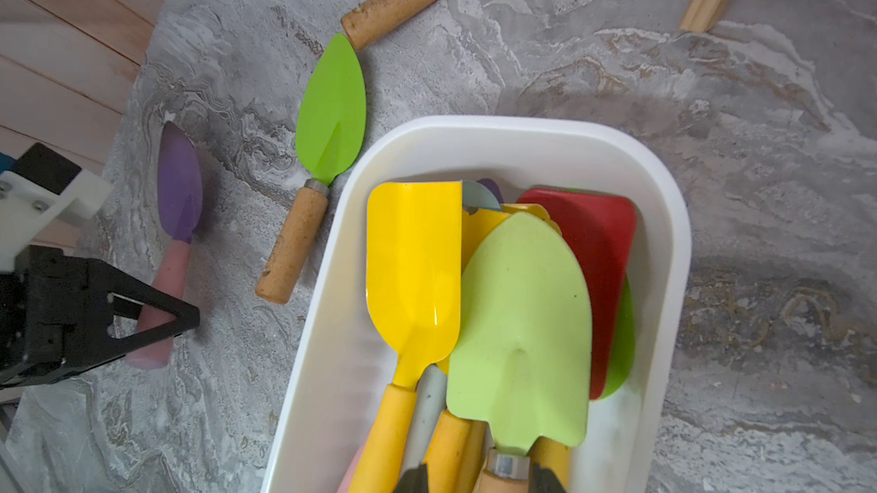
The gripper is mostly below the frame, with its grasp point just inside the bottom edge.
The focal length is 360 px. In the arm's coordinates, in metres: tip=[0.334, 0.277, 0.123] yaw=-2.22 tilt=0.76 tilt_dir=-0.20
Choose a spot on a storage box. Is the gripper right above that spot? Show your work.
Storage box: at (516, 127)
Going straight down, the gripper lands at: (541, 439)
Offset right in the picture: about -0.002 m
Offset up in the picture: about 0.124 m
Picture right, in the arm's axes = (cos(yaw), sin(yaw)) = (cos(-2.22), sin(-2.22)) = (-0.605, -0.797)
Picture up, in the arm's axes = (-sin(yaw), cos(yaw)) = (0.797, -0.605)
Move = offset right * picture right + offset up * picture up = -0.002 * (-0.605, -0.797) + 0.124 * (0.797, -0.605) = (0.100, -0.073) m
Goal = tip + move = (0.334, 0.277) + (0.100, -0.073) = (0.434, 0.204) m
Length of the move = sqrt(0.100^2 + (-0.073)^2) = 0.124 m
Lined up (within 0.02 m)? 0.124 >= 0.02, so no
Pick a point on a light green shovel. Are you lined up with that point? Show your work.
Light green shovel: at (522, 322)
Going straight down, the gripper lands at: (541, 439)
Offset right in the picture: about -0.007 m
Offset up in the picture: about 0.047 m
Picture right, in the arm's axes = (cos(yaw), sin(yaw)) = (cos(-2.22), sin(-2.22)) = (-0.605, -0.797)
Picture up, in the arm's axes = (-sin(yaw), cos(yaw)) = (0.797, -0.605)
Move = offset right * picture right + offset up * picture up = -0.007 * (-0.605, -0.797) + 0.047 * (0.797, -0.605) = (0.042, -0.023) m
Goal = tip + move = (0.334, 0.277) + (0.042, -0.023) = (0.376, 0.254) m
Length of the move = sqrt(0.042^2 + (-0.023)^2) = 0.048 m
Lined up (within 0.02 m)? 0.048 >= 0.02, so no
